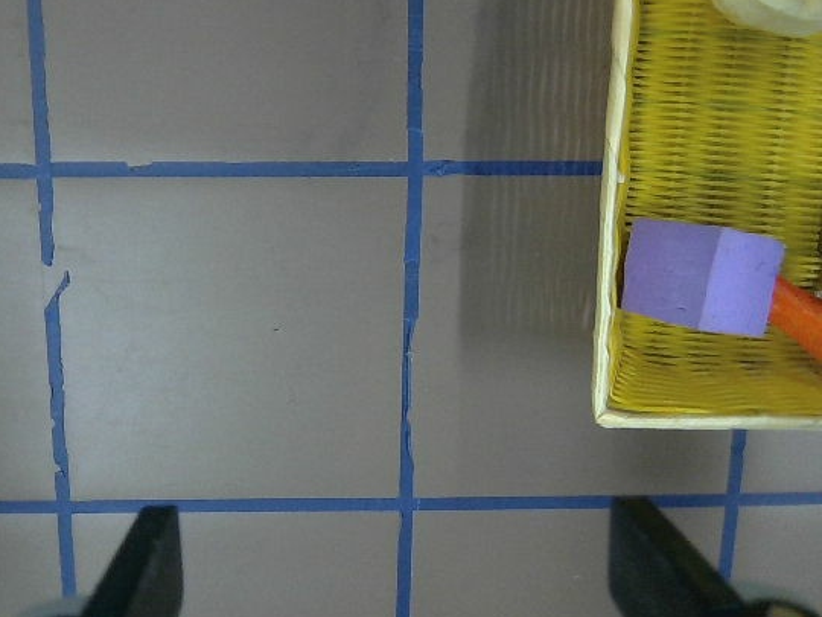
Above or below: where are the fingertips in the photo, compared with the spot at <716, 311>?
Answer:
In the photo, the fingertips are below the spot at <716, 311>.
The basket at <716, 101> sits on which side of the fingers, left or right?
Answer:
With respect to the fingers, the basket at <716, 101> is located on the right.
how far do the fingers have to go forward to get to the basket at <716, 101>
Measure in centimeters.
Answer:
Only counting the approach direction, the basket at <716, 101> is forward of the fingertip plane by 31.0 cm.
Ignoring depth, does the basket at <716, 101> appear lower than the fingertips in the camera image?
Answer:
No.
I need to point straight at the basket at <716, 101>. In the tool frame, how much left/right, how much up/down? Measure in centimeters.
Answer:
The in-plane displacement from the gripper axis to the basket at <716, 101> amounts to 22.8 cm to the right and 13.0 cm up.
